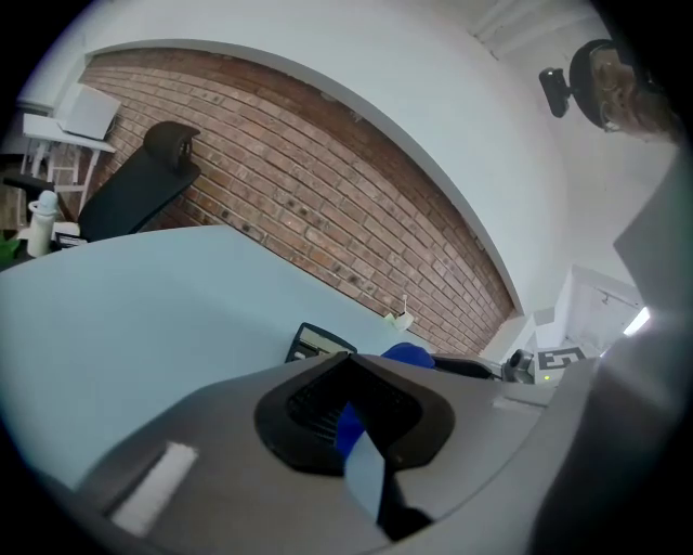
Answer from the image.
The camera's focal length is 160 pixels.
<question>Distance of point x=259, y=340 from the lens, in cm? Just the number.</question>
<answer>23.3</answer>
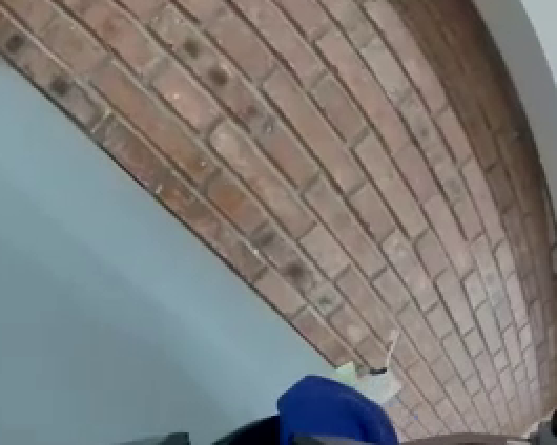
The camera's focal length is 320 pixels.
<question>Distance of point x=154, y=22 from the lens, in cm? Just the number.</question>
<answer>43.4</answer>
